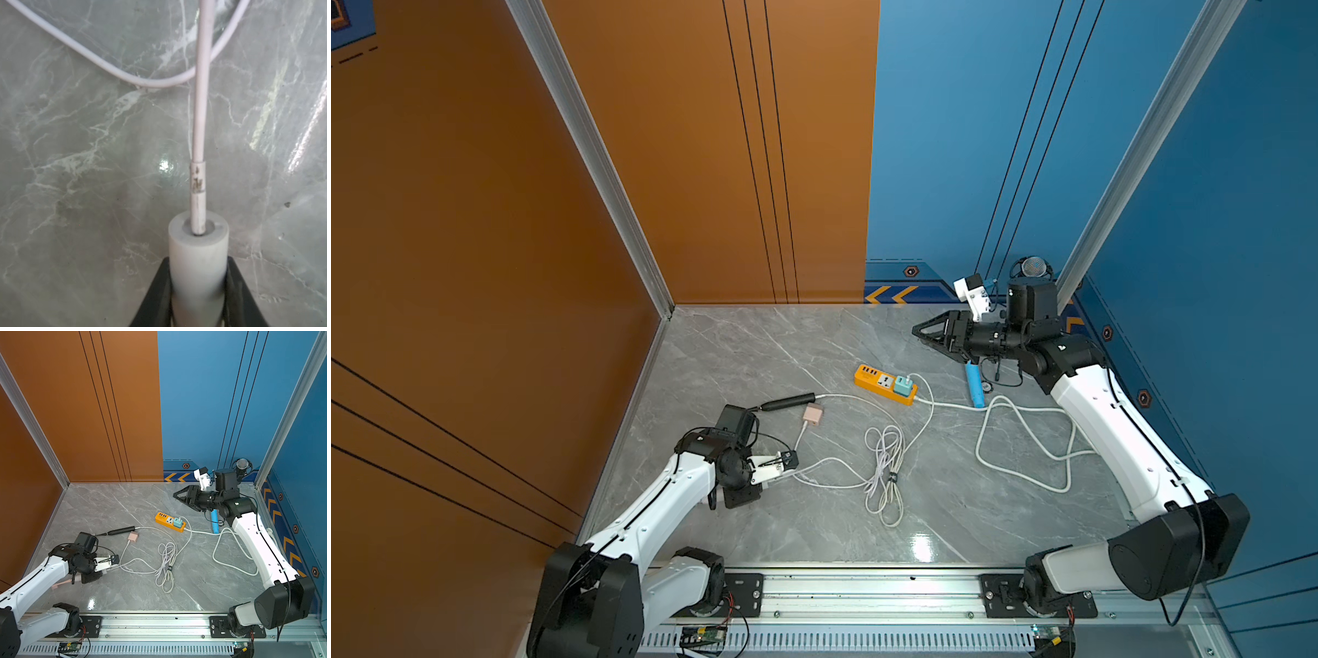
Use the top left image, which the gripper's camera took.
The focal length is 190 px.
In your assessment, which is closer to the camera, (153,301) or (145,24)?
(153,301)

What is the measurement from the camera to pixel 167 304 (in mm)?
70

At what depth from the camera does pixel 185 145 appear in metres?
0.116

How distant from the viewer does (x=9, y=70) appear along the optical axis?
136 mm

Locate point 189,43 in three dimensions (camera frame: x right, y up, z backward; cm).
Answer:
(1.4, 5.9, -10.0)

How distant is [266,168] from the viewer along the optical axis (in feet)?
0.345

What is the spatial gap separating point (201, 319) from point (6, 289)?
196mm

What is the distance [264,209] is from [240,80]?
7.4cm

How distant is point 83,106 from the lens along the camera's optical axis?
0.421ft

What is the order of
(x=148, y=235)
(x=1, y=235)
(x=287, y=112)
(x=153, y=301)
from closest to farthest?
(x=153, y=301) < (x=287, y=112) < (x=148, y=235) < (x=1, y=235)

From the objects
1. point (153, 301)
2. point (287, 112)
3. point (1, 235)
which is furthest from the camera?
point (1, 235)

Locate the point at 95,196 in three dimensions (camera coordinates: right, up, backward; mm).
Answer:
(-45, -21, -144)

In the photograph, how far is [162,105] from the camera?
11.3 cm

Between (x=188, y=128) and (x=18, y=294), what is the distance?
0.666 ft

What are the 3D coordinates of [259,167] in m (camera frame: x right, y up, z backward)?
(0.057, -0.002, -0.106)

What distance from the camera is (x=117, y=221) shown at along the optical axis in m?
0.145

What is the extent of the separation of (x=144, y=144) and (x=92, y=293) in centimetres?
12.8

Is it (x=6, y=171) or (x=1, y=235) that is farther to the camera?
(x=1, y=235)

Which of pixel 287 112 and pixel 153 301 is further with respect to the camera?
pixel 287 112

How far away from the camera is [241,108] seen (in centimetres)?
10.1

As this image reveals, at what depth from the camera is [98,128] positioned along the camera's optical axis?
0.425 ft

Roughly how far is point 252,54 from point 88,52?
0.090 meters
